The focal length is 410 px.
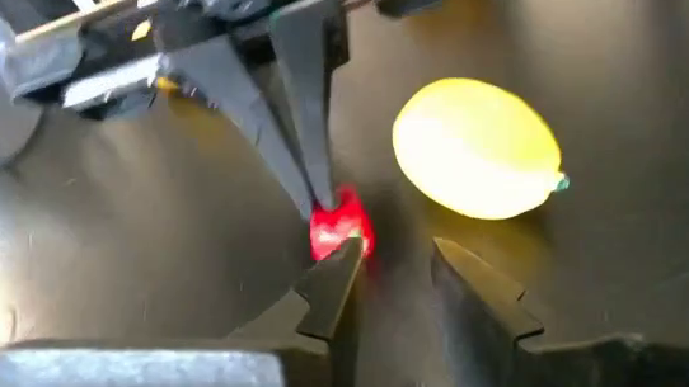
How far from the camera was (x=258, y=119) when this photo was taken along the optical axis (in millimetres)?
158

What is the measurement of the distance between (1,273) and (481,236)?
263mm

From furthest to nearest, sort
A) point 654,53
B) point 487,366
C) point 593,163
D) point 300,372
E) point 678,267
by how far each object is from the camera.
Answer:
point 654,53 → point 593,163 → point 678,267 → point 487,366 → point 300,372

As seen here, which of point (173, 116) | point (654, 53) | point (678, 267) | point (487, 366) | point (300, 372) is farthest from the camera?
point (173, 116)

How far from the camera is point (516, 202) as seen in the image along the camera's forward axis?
0.474ft

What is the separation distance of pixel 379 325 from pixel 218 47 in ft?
0.38

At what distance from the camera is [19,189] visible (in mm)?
301

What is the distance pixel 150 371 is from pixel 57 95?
17.6cm

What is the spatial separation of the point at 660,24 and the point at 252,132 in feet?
0.76

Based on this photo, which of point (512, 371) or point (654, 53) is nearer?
point (512, 371)

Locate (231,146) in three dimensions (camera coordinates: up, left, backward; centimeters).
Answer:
(2.9, 7.0, -25.9)

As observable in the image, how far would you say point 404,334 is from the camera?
0.15 m

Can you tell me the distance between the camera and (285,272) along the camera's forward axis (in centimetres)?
18.3

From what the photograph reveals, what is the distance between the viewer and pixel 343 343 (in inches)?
2.75

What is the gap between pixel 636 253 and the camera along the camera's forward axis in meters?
0.14

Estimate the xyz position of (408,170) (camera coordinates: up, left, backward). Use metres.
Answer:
(0.009, -0.024, -0.155)

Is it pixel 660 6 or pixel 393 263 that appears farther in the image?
pixel 660 6

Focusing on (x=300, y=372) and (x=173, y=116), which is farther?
(x=173, y=116)

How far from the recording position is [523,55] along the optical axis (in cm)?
23.4

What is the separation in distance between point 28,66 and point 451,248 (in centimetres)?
15.9

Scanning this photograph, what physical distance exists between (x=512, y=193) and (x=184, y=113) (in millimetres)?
245

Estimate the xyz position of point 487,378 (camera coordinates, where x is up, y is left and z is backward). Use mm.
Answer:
(-32, -25, -70)

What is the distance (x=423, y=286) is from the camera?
0.520 feet
